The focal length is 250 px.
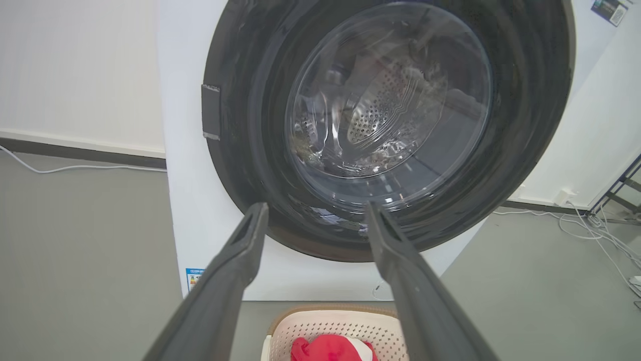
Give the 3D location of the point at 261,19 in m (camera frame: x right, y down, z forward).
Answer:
(-0.057, -0.157, 0.240)

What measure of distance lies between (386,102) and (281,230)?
25.7cm

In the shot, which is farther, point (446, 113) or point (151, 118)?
point (151, 118)

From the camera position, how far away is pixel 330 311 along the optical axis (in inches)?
17.67

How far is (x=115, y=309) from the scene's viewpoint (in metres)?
0.491

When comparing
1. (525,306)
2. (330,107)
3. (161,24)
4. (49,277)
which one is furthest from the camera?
(525,306)

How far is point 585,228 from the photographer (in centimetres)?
113.5

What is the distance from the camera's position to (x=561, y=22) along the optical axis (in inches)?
10.54

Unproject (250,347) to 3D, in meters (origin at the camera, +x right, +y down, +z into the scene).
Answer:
(-0.136, 0.350, 0.480)

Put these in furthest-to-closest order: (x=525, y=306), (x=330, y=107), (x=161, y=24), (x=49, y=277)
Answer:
(x=525, y=306) → (x=49, y=277) → (x=330, y=107) → (x=161, y=24)

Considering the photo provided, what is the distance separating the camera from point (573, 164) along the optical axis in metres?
1.037

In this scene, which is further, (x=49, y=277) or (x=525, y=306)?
(x=525, y=306)

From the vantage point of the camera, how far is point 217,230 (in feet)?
1.333

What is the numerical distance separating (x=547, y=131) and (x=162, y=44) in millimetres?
513

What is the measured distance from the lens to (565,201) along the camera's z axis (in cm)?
115.9

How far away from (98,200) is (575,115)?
5.641 feet

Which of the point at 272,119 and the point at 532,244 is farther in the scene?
the point at 532,244

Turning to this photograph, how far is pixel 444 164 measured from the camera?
1.345 ft

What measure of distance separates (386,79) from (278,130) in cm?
16.8

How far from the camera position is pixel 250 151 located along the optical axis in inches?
12.43

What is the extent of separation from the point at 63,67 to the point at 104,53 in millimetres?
154

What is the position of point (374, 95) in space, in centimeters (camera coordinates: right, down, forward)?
(8.2, -11.5, 34.8)

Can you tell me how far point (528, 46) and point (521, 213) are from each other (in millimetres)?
1179
